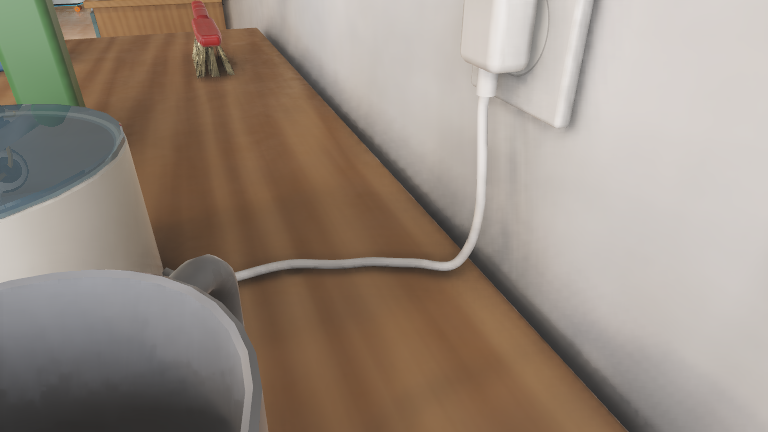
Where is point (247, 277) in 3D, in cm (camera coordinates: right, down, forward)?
(-8.5, 3.8, 30.9)

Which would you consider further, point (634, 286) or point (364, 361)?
point (364, 361)

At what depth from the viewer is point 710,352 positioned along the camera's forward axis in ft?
0.627

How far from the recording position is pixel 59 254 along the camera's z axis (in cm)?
21.1

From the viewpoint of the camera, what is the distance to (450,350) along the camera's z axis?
0.261m

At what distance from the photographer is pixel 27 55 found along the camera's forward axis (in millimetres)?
437

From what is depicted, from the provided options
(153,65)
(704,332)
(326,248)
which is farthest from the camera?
(153,65)

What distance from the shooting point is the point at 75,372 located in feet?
0.434

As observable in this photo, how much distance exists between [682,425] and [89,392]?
0.225 metres

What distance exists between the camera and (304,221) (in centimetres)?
37.3

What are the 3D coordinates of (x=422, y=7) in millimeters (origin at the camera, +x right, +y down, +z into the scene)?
(28, -154, 363)

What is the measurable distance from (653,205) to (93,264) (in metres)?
0.248

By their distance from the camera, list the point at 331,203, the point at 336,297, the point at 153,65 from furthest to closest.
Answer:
1. the point at 153,65
2. the point at 331,203
3. the point at 336,297

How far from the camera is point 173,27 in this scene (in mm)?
1785

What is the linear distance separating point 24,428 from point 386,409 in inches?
5.56

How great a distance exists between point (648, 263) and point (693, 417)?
0.214 ft

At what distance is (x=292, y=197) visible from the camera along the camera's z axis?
15.99 inches

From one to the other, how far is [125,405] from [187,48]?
87.8 centimetres

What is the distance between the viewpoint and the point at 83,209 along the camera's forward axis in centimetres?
21.7

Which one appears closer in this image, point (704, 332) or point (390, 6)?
point (704, 332)

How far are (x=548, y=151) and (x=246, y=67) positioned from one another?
62.9 centimetres

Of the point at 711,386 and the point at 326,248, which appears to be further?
the point at 326,248

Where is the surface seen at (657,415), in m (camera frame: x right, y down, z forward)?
(0.123, 0.090, 0.223)
